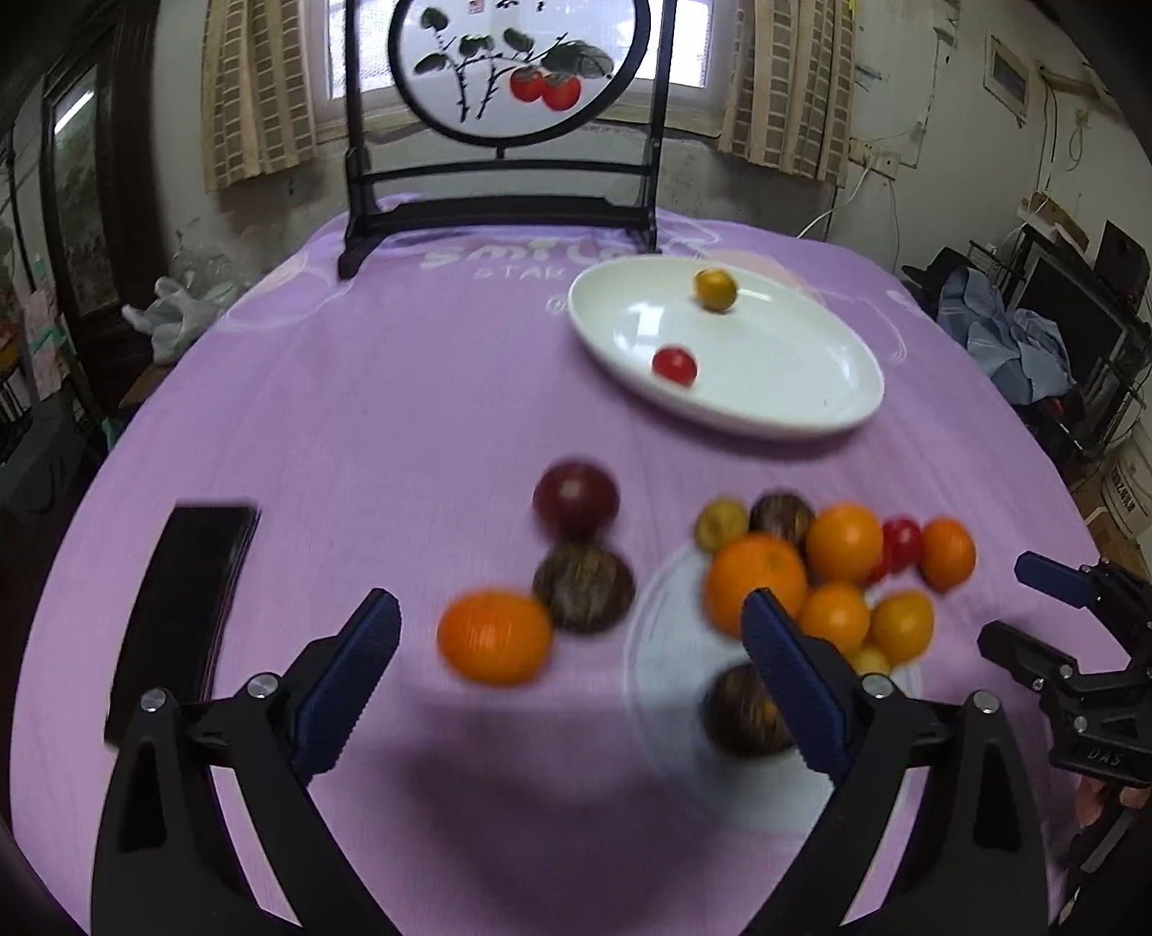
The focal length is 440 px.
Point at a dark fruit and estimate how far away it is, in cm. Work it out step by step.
Location: (574, 498)
Edge pixels: (543, 523), (606, 474)
Apparent size = sqrt((606 - 543)**2 + (523 - 474)**2) = 80 px
Real size ~ 3.5 cm
Depth = focal length * real size / apparent size = 440 * 3.5 / 80 = 19.2 cm
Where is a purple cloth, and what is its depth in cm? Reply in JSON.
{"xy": [394, 411], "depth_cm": 25.9}
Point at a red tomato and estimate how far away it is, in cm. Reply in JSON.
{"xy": [901, 531], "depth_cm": 18.8}
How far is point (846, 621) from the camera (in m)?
0.15
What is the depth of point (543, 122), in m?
0.35
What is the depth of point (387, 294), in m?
0.36
